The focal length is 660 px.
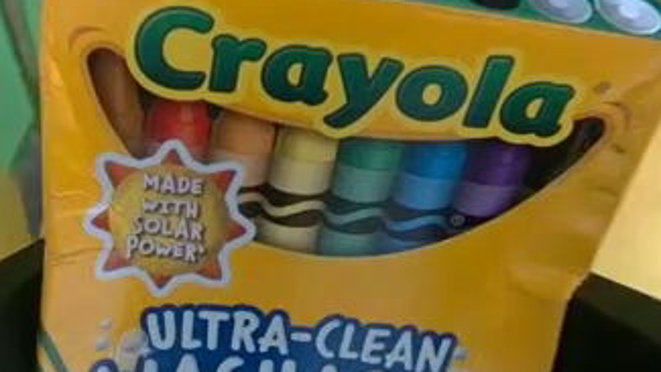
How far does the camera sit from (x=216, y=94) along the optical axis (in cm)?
6.9

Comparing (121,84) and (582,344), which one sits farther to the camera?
(582,344)

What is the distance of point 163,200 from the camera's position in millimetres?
72

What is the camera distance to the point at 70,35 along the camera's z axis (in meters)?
0.065

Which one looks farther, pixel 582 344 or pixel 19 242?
pixel 19 242

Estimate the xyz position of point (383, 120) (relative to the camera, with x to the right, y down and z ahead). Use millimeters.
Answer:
(5, -7, 72)

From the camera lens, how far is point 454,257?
0.079m

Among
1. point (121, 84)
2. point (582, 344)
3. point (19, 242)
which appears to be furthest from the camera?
point (19, 242)

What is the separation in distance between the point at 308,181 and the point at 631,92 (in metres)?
0.035

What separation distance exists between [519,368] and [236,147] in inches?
1.72

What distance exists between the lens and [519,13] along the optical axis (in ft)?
0.233

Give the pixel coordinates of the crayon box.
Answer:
(338,246)

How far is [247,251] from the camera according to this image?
75mm

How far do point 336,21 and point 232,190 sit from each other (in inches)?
0.84

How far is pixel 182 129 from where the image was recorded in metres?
0.070

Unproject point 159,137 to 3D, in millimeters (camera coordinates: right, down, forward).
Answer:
(-19, -5, 70)

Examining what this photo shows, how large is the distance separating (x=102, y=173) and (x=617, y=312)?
2.46 inches

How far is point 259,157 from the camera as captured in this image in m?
0.072
